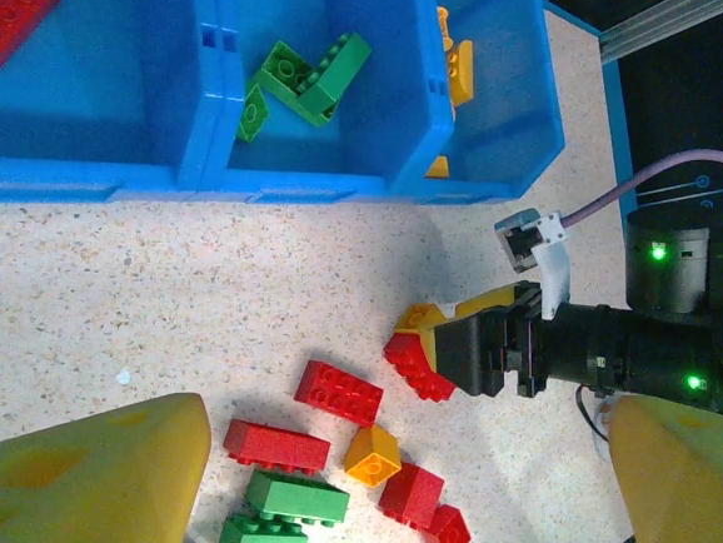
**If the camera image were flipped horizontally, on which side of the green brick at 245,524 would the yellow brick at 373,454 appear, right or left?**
Left.

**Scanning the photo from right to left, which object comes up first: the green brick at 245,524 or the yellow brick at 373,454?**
The yellow brick.

